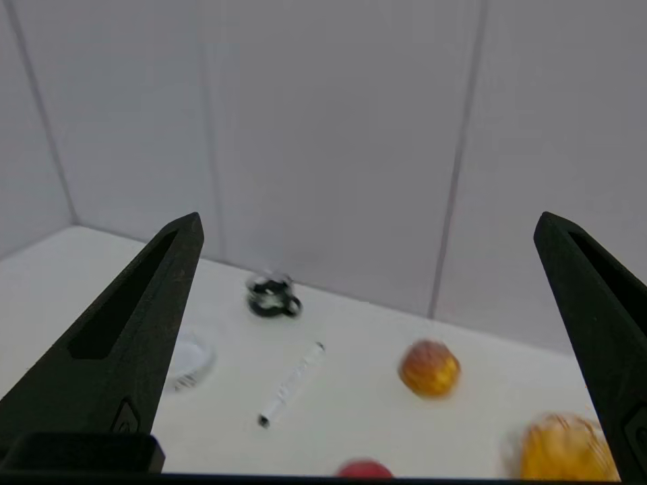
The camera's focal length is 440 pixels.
**how far between the cup at (273, 296) and the pastry at (430, 369)
Measure in inches.**
The segment joining the cup at (273, 296) and the pastry at (430, 369) has a length of 10.5 inches.

**Tell me the distance from the viewpoint to the pastry at (430, 369). Measure in inches.**
The distance from the camera to the pastry at (430, 369) is 22.1 inches.

**How far does the spot at (64, 313) lie from the point of view of this shot, in inches?**
Looking through the camera, the spot at (64, 313) is about 28.6 inches away.

**What's the extra depth of the cup at (273, 296) beyond the pen at (291, 385), in inches?**
With the pen at (291, 385) set to zero depth, the cup at (273, 296) sits at 4.0 inches.

**What distance is the basket at (559, 447) from the camera at, in inches?**
Seen from the camera, the basket at (559, 447) lies at a depth of 17.9 inches.

**Find the distance between the spot at (43, 163) and the camera. Measure in inches.**
The distance from the camera to the spot at (43, 163) comes out to 35.2 inches.

